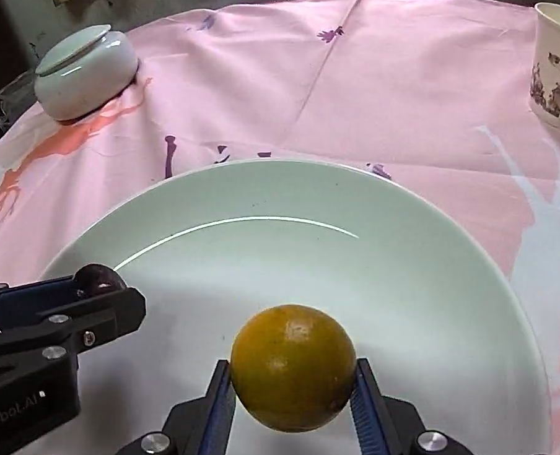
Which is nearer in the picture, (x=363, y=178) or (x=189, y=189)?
(x=363, y=178)

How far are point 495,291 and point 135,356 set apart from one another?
0.550 feet

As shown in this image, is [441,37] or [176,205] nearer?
[176,205]

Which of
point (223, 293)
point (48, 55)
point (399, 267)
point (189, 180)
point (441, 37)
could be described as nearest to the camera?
point (399, 267)

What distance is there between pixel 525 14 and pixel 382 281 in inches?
17.19

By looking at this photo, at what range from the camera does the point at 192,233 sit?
0.206 m

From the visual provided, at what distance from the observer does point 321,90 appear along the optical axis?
30.5 cm

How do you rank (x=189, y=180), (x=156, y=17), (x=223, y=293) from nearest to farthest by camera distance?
(x=223, y=293)
(x=189, y=180)
(x=156, y=17)

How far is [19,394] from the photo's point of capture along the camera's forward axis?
6.5 cm

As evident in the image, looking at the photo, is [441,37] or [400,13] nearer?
[441,37]

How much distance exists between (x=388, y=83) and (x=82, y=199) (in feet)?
0.871

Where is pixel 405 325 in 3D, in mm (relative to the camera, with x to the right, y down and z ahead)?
(53, 41, 152)

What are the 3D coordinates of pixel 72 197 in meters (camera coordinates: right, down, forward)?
(-0.173, -0.029, 0.286)

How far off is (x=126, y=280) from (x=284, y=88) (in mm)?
212

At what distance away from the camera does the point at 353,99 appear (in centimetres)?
28.7

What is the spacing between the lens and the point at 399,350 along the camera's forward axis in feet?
0.482

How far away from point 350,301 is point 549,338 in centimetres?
9.7

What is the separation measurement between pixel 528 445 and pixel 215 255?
0.554 feet

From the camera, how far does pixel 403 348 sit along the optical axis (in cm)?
14.7

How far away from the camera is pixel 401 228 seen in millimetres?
166

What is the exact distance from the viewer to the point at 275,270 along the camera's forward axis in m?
0.187

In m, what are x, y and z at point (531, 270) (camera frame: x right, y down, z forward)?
(0.125, 0.018, 0.160)

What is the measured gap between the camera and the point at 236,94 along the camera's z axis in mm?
331
